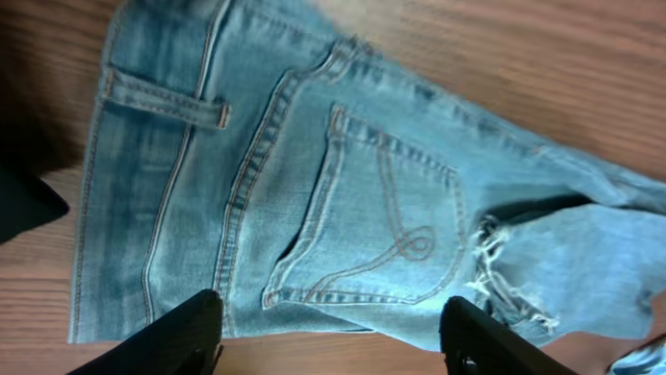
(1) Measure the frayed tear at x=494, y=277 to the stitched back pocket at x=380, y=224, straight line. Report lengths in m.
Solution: 0.144 m
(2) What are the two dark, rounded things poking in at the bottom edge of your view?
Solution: Your gripper's fingers
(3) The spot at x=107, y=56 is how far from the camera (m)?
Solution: 0.163 m
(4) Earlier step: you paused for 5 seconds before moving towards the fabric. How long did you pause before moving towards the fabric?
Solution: I paused for 5 seconds.
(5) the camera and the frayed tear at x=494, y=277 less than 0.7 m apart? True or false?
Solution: True
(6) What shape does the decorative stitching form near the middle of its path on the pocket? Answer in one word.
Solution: Loop
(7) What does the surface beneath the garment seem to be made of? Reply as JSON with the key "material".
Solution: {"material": "wood"}
